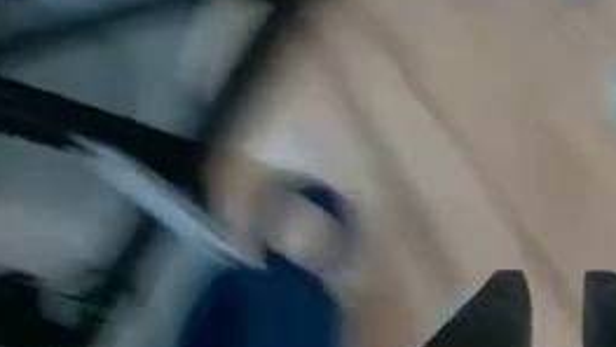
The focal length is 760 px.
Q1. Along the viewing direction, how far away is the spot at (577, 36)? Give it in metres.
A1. ~0.388 metres

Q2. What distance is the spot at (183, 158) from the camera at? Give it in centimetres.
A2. ~72.5 centimetres

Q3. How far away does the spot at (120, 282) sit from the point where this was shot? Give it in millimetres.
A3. ~814 millimetres

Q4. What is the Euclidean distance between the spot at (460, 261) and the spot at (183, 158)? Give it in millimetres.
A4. ~368 millimetres

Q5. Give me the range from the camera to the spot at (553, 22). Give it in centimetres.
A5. ~40.7 centimetres

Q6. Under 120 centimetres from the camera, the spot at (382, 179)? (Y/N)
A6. Y

